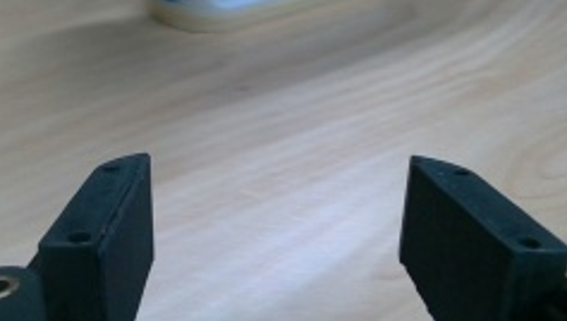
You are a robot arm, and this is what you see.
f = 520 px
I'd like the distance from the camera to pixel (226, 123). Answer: Somewhere near 226 mm.
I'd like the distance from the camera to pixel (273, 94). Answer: Somewhere near 245 mm.
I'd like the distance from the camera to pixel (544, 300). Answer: Somewhere near 73 mm.
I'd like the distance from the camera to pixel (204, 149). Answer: Somewhere near 213 mm.
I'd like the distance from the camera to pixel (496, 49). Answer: Somewhere near 300 mm.
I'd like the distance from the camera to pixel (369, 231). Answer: Somewhere near 198 mm.
